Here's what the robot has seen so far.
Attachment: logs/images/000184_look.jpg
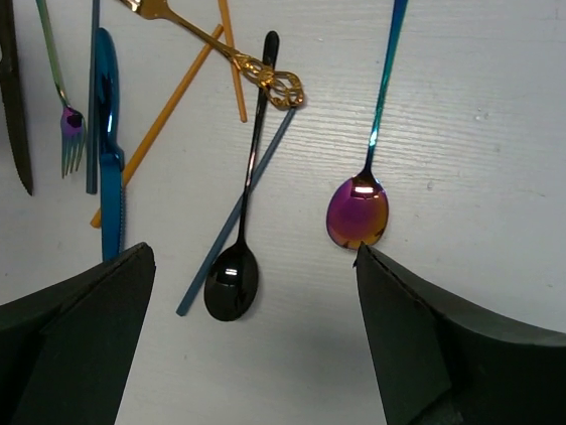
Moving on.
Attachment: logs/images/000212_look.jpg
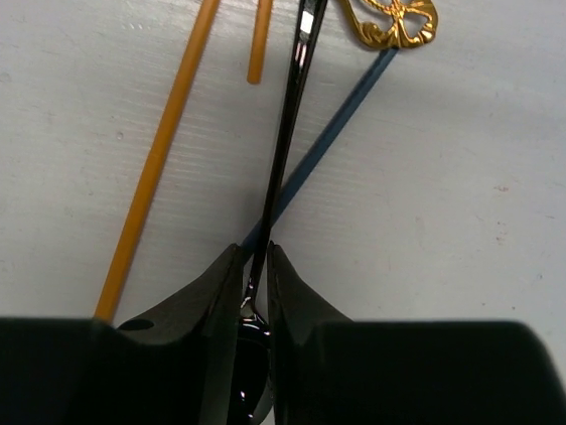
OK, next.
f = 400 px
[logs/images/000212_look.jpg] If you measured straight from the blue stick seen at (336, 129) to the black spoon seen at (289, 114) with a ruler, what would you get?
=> approx. 18 mm
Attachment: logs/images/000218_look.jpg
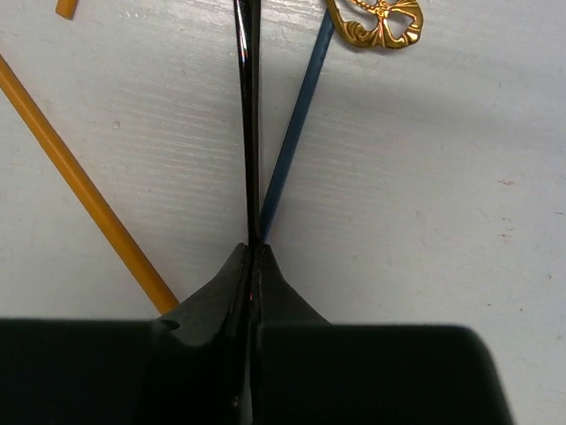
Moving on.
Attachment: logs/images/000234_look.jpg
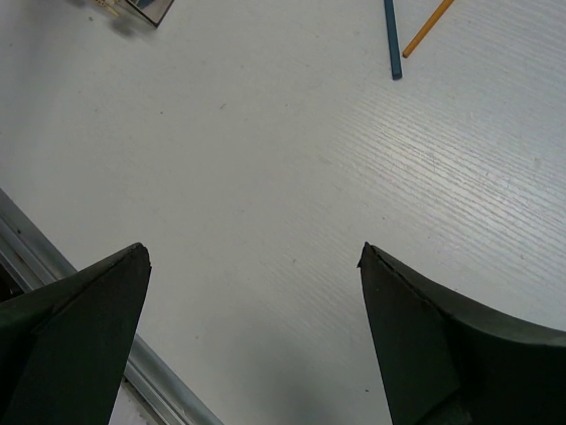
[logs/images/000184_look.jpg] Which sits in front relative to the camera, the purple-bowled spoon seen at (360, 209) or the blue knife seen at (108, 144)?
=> the purple-bowled spoon
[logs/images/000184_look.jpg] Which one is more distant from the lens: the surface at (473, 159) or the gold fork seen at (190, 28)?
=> the gold fork seen at (190, 28)
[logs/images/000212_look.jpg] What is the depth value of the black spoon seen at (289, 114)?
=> approx. 136 mm
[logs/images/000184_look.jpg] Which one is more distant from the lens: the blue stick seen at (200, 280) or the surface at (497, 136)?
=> the blue stick seen at (200, 280)
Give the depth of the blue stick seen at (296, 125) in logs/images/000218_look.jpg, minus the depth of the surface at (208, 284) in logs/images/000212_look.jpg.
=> 37 mm
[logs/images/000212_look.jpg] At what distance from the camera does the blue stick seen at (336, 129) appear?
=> approx. 139 mm
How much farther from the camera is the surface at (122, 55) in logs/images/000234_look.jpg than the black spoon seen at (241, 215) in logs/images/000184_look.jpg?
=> 93 mm
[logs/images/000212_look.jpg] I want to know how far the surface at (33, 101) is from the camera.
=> approx. 131 mm
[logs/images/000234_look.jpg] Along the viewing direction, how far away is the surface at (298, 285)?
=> approx. 292 mm
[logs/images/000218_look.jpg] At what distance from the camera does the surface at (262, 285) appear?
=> approx. 100 mm
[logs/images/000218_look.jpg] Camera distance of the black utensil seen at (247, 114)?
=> approx. 135 mm
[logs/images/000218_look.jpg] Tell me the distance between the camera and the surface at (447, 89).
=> approx. 134 mm
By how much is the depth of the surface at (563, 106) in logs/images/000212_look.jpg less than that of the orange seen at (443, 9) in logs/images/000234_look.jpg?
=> 140 mm
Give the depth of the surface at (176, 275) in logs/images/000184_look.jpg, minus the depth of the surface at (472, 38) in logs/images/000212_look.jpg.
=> 174 mm
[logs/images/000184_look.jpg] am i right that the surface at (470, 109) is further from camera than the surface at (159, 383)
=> no
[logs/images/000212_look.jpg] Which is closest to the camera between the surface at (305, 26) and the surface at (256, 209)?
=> the surface at (305, 26)
